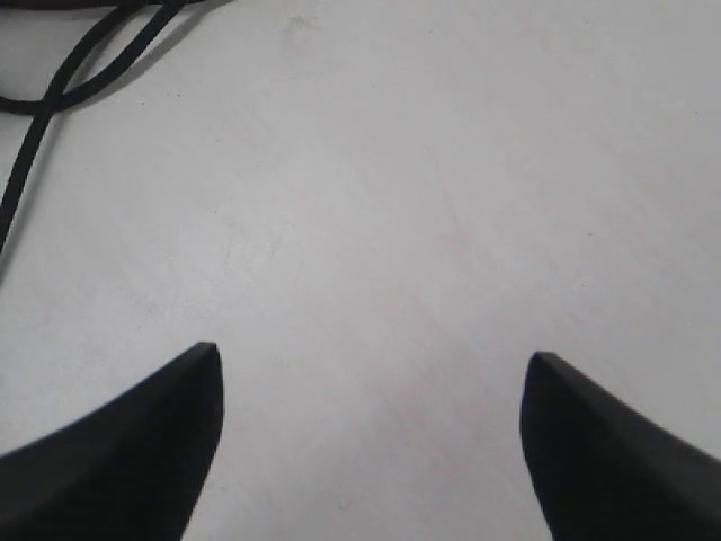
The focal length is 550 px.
Ranking the surface at (186, 407) and the surface at (443, 517) by depth, the farther comes out as the surface at (443, 517).
The z-distance from the camera to the surface at (442, 111) is 29.3 cm.
In the real scene, the surface at (186, 407) and the surface at (288, 419) are separated by 16.5 cm, point to point.
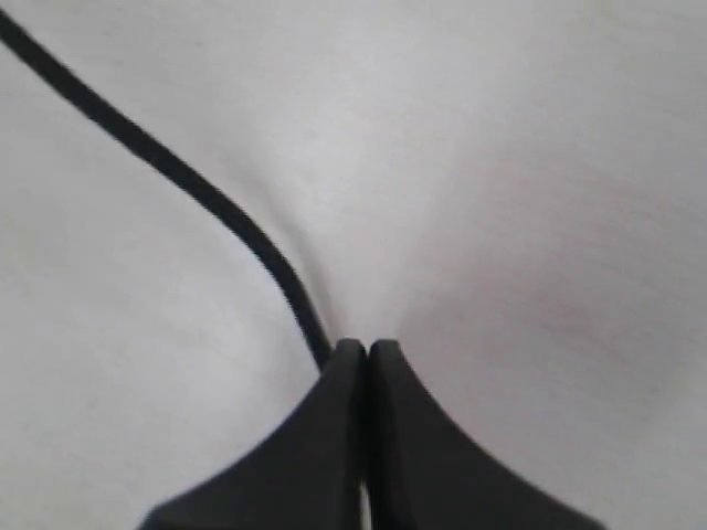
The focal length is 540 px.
The z-distance from the camera to the surface at (521, 154) is 15.2 cm.
In the real scene, the surface at (451, 96) and the surface at (521, 154) are separated by 2.5 cm, point to point.
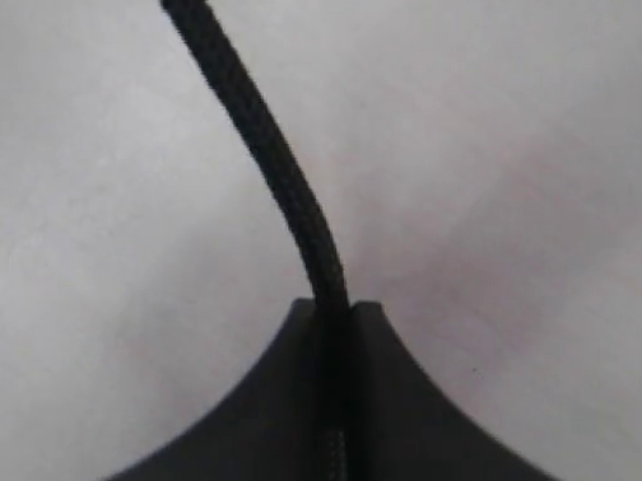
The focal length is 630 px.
The z-distance from the camera to the surface at (213, 292) is 14.5 cm.
In the real scene, the surface at (61, 178) and the surface at (43, 274) are separated by 2.2 cm, point to point.
